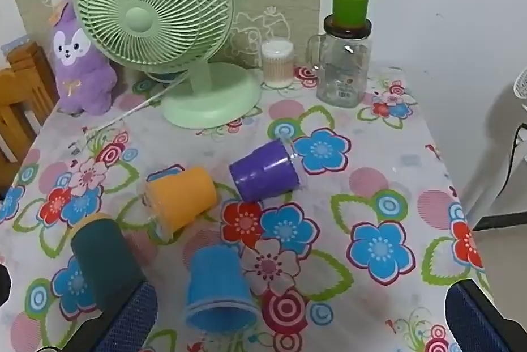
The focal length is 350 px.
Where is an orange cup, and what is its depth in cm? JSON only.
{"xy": [179, 197], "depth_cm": 38.2}
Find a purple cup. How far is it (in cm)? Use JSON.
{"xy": [270, 172], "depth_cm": 41.0}
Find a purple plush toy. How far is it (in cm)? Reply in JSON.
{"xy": [84, 75], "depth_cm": 51.6}
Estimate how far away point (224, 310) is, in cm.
34.7
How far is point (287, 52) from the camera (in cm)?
56.4
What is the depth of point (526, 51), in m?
0.652
